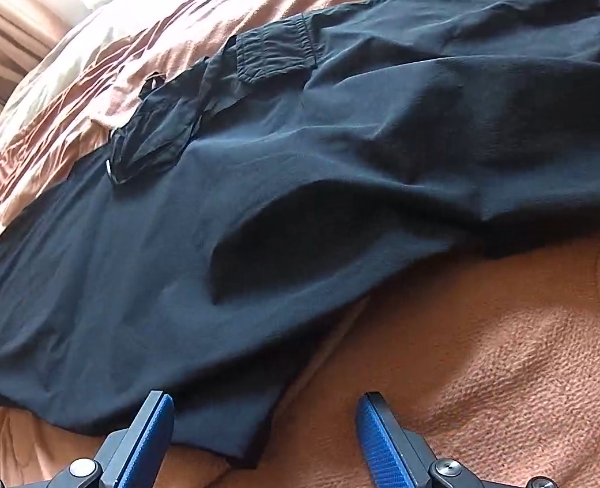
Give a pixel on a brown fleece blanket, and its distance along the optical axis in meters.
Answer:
[527,378], 0.106 meters

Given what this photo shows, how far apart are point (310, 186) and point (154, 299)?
0.11 meters

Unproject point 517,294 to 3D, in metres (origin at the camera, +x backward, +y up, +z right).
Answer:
(-0.126, -0.016, 0.087)

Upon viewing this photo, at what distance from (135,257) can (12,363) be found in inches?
6.39

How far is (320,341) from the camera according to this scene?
0.465ft

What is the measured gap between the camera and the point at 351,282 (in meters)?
0.14

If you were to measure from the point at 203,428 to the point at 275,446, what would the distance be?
0.104 feet

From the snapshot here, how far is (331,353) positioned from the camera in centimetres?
14.6

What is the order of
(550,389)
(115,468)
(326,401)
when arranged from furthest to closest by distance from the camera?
1. (326,401)
2. (550,389)
3. (115,468)

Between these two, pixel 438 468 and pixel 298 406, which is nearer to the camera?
pixel 438 468

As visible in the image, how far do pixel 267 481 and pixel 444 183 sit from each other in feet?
0.47

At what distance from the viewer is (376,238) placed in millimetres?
144

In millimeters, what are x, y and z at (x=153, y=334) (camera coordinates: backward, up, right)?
(-177, -46, -77)

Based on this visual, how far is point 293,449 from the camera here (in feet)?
0.43

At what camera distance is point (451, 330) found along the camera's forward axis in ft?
0.43

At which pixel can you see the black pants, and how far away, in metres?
(298,194), 0.153 metres

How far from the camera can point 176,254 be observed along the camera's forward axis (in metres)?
0.20

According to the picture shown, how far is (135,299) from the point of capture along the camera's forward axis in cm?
20.0
